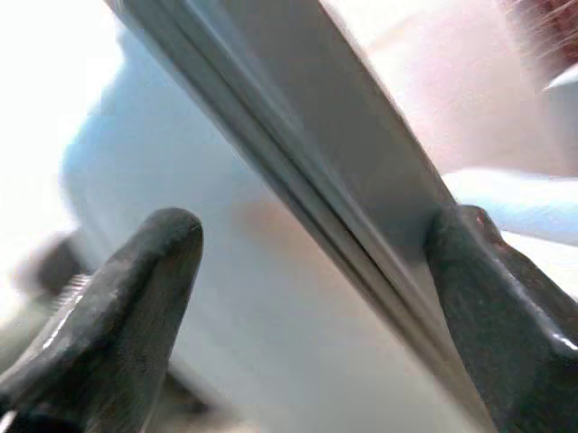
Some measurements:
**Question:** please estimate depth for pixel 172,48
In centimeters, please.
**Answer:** 9 centimeters

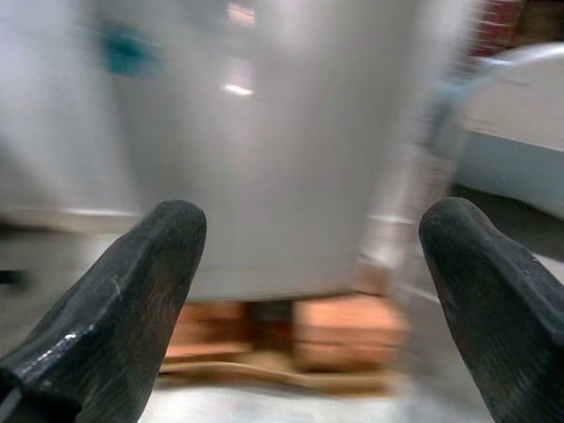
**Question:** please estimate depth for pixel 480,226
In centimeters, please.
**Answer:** 8 centimeters

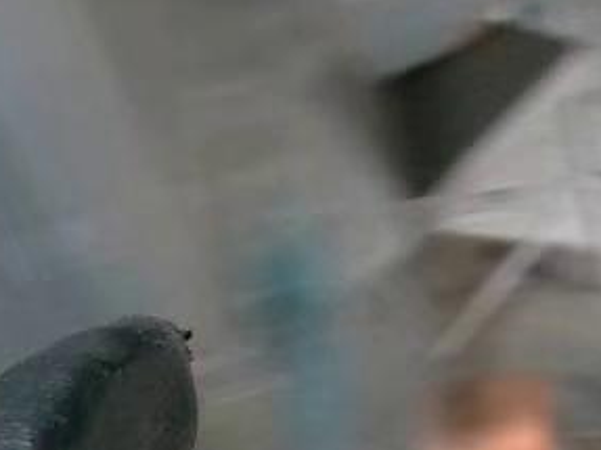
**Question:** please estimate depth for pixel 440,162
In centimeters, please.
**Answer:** 85 centimeters

